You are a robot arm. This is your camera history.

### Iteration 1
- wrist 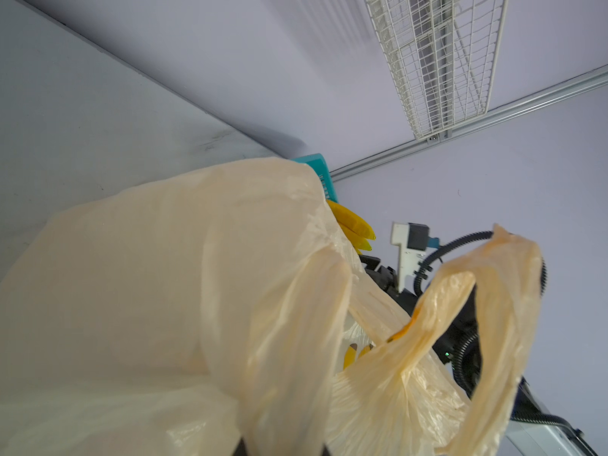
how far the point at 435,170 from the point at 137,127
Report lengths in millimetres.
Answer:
757

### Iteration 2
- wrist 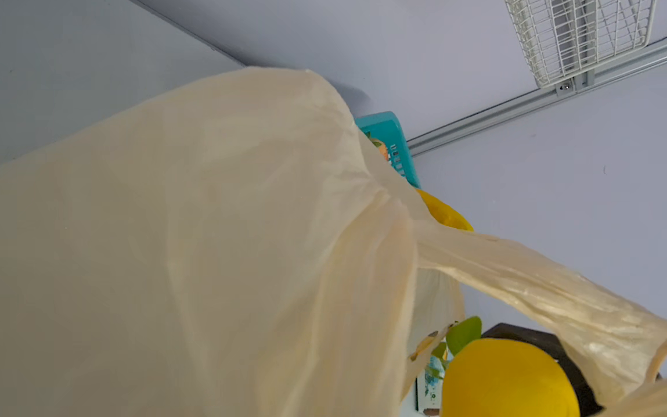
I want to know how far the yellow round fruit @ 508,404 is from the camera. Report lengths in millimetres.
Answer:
161
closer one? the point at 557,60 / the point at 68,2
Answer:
point at 68,2
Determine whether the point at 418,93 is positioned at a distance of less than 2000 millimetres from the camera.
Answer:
Yes.
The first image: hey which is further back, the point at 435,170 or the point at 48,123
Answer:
point at 435,170
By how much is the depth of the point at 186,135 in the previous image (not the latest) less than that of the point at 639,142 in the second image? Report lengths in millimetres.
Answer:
276
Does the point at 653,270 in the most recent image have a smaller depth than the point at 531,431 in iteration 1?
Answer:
No.
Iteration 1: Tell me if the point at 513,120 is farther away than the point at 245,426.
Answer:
Yes.
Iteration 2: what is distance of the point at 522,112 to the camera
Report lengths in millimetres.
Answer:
781
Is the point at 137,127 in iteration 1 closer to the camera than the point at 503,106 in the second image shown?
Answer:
Yes.
